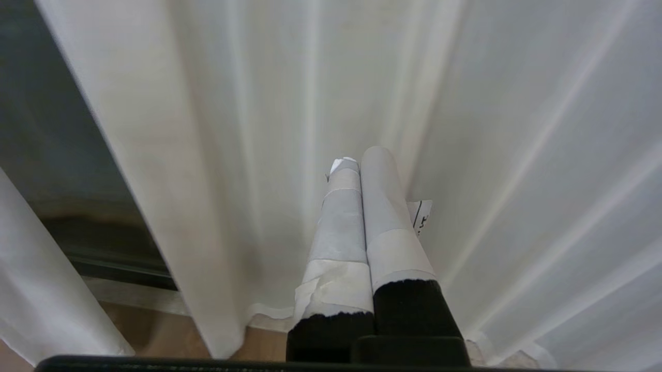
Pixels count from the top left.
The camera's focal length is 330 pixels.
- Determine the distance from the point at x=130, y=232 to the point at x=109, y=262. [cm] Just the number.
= 29.0
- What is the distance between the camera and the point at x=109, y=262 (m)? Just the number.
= 1.259
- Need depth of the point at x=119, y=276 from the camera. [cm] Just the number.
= 127.0
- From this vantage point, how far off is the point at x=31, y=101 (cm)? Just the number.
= 73.2
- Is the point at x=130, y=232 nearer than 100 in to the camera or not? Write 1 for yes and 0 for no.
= 1
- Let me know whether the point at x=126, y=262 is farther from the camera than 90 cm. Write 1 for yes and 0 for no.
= 1
